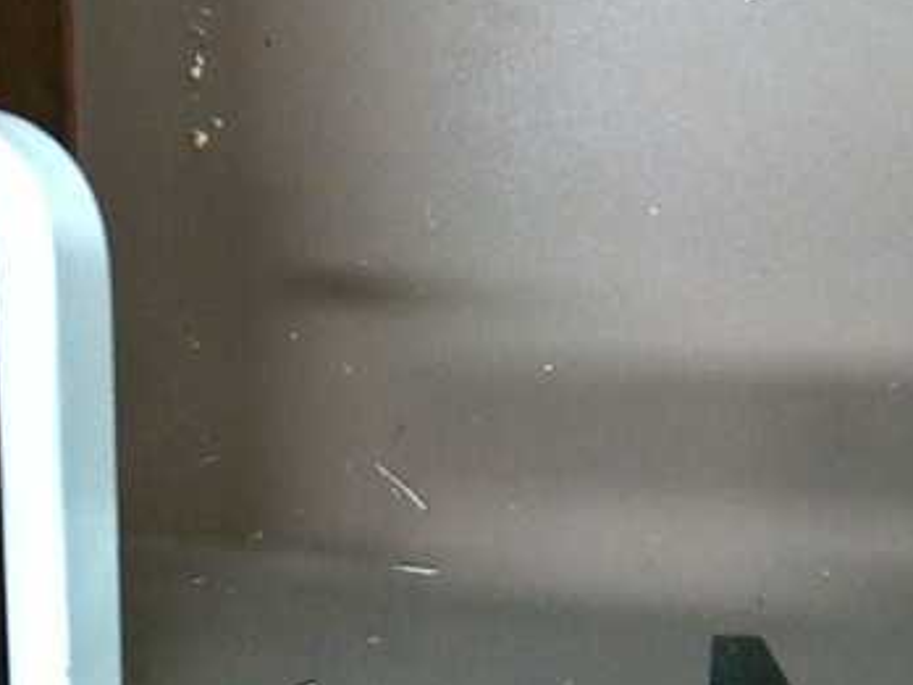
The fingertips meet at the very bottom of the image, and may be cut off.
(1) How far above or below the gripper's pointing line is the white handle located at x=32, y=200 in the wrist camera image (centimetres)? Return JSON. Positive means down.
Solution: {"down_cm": -7.6}
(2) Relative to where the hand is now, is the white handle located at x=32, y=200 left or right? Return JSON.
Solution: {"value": "left"}
